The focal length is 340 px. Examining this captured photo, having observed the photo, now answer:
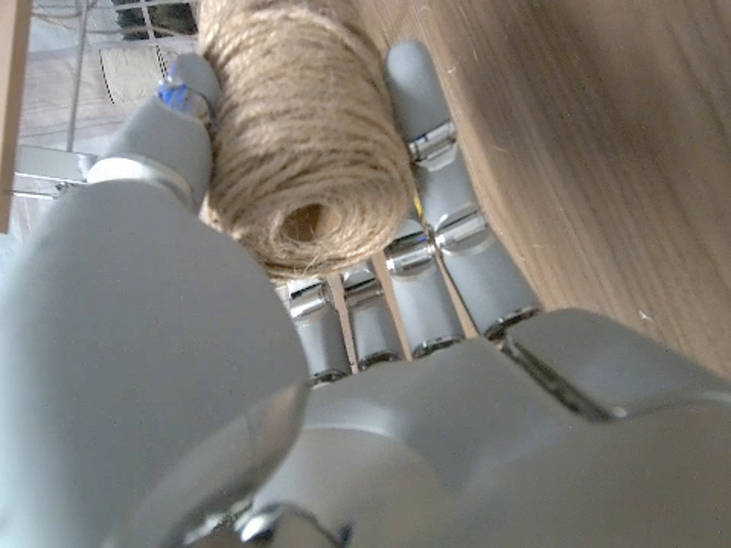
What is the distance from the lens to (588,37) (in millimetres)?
199

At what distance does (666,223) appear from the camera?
0.189m

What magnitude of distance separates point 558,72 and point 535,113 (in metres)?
0.022

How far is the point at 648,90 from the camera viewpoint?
0.183 m

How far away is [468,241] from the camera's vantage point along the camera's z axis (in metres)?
0.108

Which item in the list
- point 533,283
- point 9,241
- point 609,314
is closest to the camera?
point 609,314

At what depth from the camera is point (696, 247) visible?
181mm

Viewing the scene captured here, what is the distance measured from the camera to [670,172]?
0.600 ft

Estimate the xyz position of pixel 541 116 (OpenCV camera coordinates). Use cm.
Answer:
(10.4, -8.7, 22.9)

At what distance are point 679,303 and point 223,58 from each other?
22.5 centimetres

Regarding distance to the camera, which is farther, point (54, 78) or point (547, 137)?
point (54, 78)

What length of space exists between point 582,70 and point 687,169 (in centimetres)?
6.8

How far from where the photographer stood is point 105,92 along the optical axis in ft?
1.905

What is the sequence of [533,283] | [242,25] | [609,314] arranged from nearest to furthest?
1. [242,25]
2. [609,314]
3. [533,283]

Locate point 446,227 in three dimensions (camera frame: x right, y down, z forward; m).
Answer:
(0.024, -0.013, 0.109)

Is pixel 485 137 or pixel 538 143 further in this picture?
pixel 485 137

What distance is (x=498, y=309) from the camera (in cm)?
9.9

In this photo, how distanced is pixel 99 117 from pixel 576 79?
0.725 metres

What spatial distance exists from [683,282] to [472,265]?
144 mm

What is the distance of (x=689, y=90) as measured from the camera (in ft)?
0.564

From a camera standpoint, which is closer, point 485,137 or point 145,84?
point 485,137

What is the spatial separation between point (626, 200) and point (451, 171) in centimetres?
14.0

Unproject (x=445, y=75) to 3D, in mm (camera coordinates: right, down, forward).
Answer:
(60, -144, 287)
